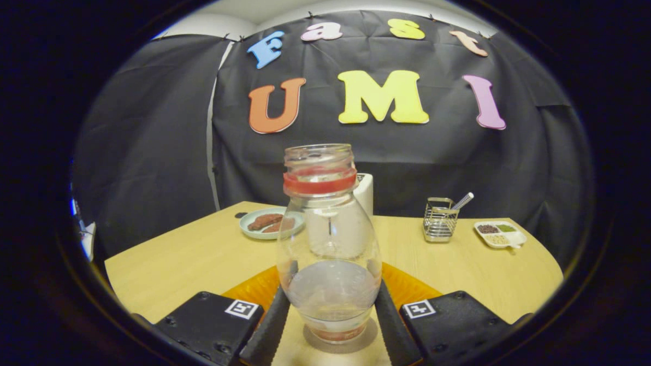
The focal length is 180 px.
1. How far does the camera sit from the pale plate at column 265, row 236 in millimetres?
~402mm
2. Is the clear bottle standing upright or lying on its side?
The clear bottle is standing upright.
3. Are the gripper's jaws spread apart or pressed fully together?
The gripper's jaws are spread apart, with the bottle between them.
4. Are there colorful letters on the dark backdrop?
Yes, there are colorful letters on the dark backdrop.
